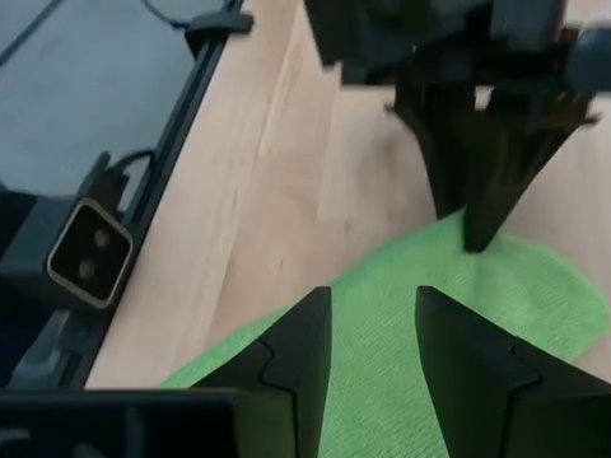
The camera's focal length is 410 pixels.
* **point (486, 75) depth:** 0.167 m.
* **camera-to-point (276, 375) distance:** 0.062 m.
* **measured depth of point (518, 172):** 0.183 m.
